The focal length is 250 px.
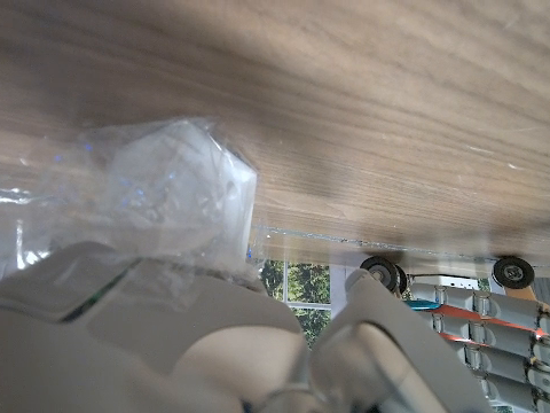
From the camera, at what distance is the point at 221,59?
0.180ft

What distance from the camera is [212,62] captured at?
0.056 metres

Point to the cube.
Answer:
(185,182)

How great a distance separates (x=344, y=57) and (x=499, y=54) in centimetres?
2.9

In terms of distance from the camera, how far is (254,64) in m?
0.056

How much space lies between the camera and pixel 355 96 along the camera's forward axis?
0.214ft

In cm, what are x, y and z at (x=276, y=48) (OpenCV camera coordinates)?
(0.0, -2.9, 5.2)

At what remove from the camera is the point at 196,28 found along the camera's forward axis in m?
0.048

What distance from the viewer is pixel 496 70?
58mm

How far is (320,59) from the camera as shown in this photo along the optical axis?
0.180ft

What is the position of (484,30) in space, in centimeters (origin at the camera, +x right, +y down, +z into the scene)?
(3.7, -2.9, 4.9)

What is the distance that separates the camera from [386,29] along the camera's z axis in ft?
0.159
